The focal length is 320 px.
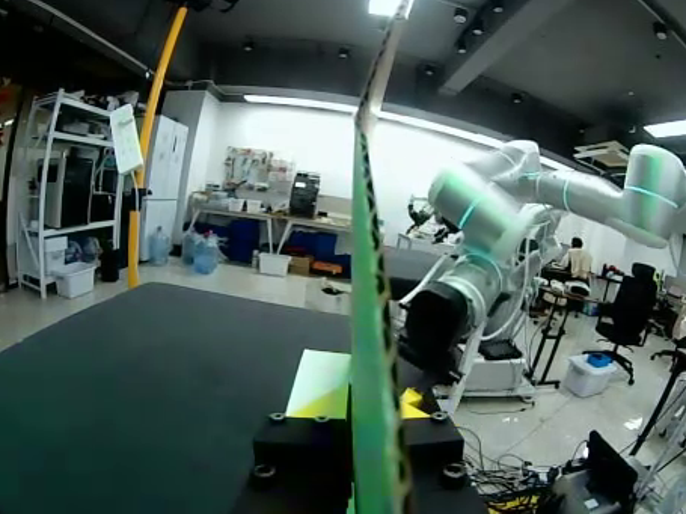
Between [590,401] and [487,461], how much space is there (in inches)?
50.47

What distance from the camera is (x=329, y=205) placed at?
4.82 meters

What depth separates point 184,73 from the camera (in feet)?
12.73

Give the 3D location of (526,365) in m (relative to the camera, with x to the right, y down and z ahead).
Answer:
(1.333, 0.783, 1.941)

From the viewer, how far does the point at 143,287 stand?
27.45 inches

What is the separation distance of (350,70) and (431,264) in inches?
148.47

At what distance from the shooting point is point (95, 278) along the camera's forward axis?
8.782 feet

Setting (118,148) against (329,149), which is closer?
(118,148)

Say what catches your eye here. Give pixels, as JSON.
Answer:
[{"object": "panel", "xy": [373, 296]}]

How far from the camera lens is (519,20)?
1.89 metres

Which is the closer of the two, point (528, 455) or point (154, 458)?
point (154, 458)

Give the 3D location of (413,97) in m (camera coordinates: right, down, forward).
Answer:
(1.039, -2.434, 4.311)

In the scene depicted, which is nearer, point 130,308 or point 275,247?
point 130,308

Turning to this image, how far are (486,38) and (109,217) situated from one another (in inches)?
177.13

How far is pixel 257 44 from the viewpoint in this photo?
13.143 ft

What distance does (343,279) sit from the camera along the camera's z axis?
14.404 feet

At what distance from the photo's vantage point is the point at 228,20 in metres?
3.25

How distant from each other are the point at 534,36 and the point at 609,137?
2.33 m
